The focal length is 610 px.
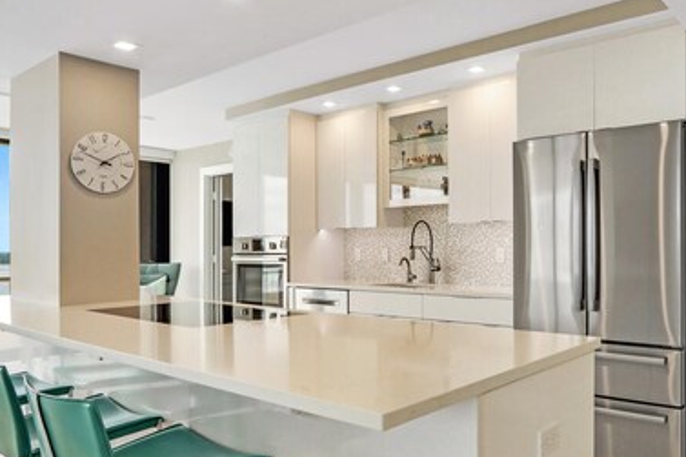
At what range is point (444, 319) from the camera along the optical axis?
12.6ft

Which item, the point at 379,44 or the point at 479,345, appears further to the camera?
the point at 379,44

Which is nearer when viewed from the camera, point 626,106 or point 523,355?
point 523,355

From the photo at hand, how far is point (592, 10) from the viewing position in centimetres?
306

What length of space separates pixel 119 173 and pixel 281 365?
234 cm

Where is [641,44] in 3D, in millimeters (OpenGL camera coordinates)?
(1541, 949, -2991)

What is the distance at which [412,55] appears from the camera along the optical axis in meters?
3.98

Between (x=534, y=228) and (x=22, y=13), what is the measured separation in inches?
105

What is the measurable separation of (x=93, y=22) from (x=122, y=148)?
90 cm

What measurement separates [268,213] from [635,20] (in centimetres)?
328

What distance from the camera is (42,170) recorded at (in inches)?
136

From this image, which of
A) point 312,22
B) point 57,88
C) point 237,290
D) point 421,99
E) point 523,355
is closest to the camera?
point 523,355

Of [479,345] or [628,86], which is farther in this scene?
[628,86]

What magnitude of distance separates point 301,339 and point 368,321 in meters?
0.47

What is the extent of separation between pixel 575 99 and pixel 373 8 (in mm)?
1364

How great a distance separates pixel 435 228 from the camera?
15.7 feet

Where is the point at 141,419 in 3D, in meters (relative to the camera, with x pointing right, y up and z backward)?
(-0.71, -0.68, -2.26)

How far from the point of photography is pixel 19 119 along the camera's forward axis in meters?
3.72

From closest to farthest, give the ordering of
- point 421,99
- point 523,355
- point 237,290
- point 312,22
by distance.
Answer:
point 523,355 → point 312,22 → point 421,99 → point 237,290

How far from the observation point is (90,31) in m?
2.92

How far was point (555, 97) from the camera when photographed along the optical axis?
3.32 meters

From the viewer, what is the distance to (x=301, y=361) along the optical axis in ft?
5.25

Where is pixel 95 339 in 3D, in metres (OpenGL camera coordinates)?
(-0.79, -0.36, -2.07)
